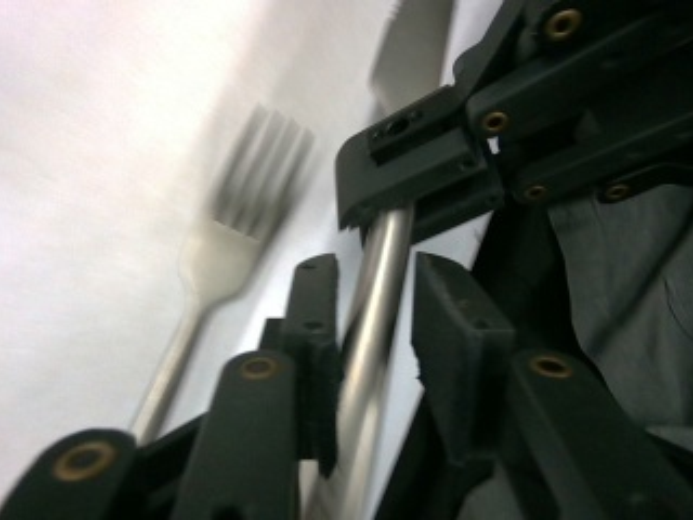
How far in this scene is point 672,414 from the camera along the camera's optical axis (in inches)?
9.75

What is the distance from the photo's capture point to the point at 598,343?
10.18 inches

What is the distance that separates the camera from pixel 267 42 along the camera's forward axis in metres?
0.170

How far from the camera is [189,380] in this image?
152mm

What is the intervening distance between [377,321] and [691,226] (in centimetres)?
25.6

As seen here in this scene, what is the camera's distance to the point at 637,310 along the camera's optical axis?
261 mm

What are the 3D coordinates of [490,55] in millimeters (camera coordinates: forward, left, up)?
(97, -30, 42)

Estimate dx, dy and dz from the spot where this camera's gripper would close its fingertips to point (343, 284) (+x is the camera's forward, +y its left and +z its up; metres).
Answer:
(0.056, 0.009, -0.001)

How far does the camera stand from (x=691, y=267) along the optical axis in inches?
10.36

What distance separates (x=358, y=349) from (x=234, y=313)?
0.076 metres

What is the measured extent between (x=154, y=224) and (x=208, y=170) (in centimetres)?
2.6

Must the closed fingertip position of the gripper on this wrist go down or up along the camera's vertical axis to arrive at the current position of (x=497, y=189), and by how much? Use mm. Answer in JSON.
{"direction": "up", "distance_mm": 26}

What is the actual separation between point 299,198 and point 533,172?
0.262 feet

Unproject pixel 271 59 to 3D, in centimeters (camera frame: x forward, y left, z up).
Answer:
(17.0, 2.7, 7.3)

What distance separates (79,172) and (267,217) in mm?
61

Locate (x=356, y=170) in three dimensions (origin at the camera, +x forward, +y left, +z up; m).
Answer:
(0.114, -0.002, 0.022)

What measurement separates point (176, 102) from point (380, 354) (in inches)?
4.58

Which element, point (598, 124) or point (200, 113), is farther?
point (200, 113)

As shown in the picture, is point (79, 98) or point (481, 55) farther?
point (79, 98)

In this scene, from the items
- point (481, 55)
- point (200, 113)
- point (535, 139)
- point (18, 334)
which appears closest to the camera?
point (481, 55)

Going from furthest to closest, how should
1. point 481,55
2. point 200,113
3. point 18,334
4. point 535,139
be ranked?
point 200,113
point 18,334
point 535,139
point 481,55

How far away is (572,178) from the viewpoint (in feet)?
0.390

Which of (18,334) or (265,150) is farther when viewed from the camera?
(265,150)

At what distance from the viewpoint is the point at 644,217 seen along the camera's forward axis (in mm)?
264

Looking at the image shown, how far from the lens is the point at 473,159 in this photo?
0.330 feet

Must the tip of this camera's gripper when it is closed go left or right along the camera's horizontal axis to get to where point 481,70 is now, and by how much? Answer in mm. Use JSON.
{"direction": "right", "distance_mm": 20}

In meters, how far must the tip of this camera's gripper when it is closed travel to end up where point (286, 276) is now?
0.058
